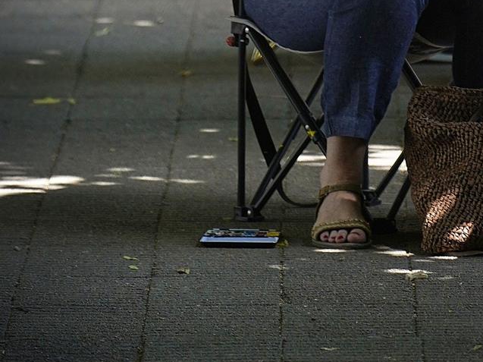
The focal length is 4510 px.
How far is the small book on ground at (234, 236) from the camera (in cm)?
953.1
